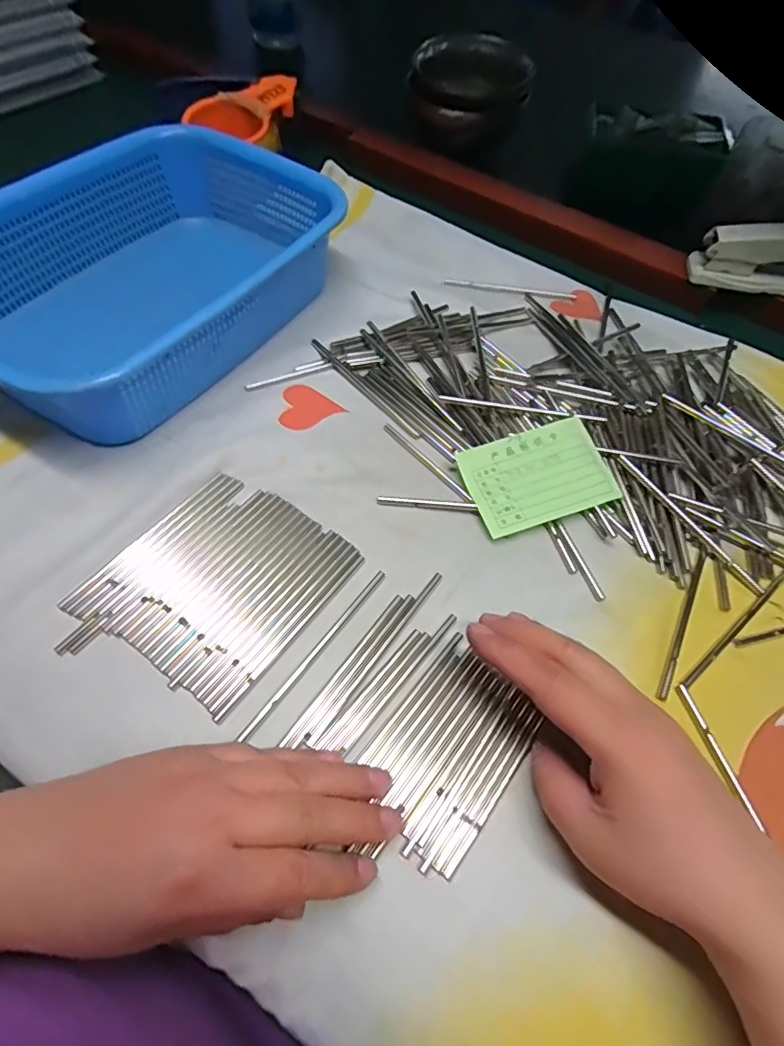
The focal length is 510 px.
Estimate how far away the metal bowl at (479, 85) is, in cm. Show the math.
Edges: (408, 87), (532, 87)
Actual span ≈ 13.6 cm
Apparent span = 532 - 408 = 124 px
Distance = focal length * actual span / apparent span = 510 * 13.6 / 124 = 55.9 cm
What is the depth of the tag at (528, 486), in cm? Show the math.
Edges: (471, 498), (600, 453)
Actual span ≈ 9.1 cm
Apparent span = sqrt((600 - 471)^2 + (498 - 453)^2) = 137 px
Distance = focal length * actual span / apparent span = 510 * 9.1 / 137 = 33.9 cm
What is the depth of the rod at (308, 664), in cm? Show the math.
Edges: (382, 572), (239, 742)
Actual span ≈ 12.4 cm
Apparent span = sqrt((382 - 239)^2 + (742 - 572)^2) = 222 px
Distance = focal length * actual span / apparent span = 510 * 12.4 / 222 = 28.5 cm
